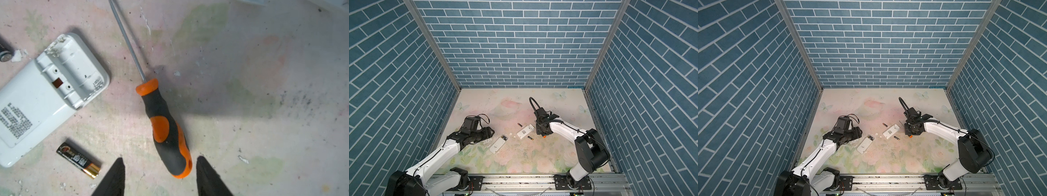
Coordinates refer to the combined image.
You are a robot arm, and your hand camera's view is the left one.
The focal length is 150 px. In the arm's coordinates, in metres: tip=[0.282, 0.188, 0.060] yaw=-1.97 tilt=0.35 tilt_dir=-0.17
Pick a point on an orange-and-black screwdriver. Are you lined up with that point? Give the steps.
Orange-and-black screwdriver: pixel (163, 124)
Spot straight below the gripper: (159, 143)
Error right in the picture ≈ 0.003 m
Error up in the picture ≈ 0.013 m
Picture right, in the arm's axes = (cos(yaw), sin(yaw)) = (cos(-1.97), sin(-1.97)) = (-0.389, -0.921)
Picture up, in the arm's axes = (-sin(yaw), cos(yaw)) = (0.921, -0.389)
Move = error right × picture right + error up × picture up = 0.003 × (-0.389, -0.921) + 0.013 × (0.921, -0.389) = (0.011, -0.008) m
Goal = tip + move = (0.282, 0.188) + (0.011, -0.008) = (0.293, 0.180) m
Distance to move = √(0.011² + (-0.008)²) = 0.014 m
Lined up (within 0.02 m)? 0.014 < 0.02, so yes
